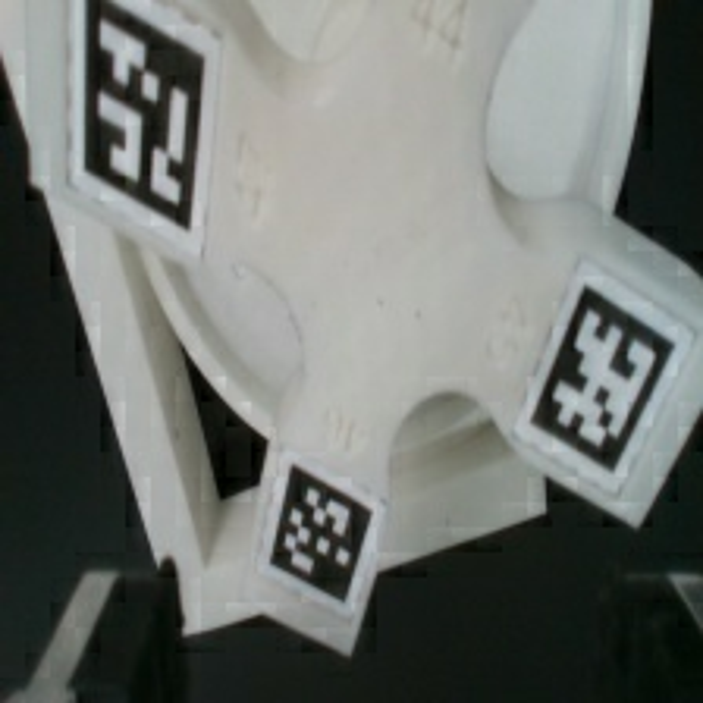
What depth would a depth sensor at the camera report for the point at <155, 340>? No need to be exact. 20 cm
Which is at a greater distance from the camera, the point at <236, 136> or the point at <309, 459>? the point at <309, 459>
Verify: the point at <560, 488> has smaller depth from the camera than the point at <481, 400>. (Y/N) N
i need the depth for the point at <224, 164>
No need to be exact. 9 cm
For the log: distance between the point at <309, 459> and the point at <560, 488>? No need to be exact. 18 cm
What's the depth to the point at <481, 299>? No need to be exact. 9 cm
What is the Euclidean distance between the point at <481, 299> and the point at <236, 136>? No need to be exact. 5 cm
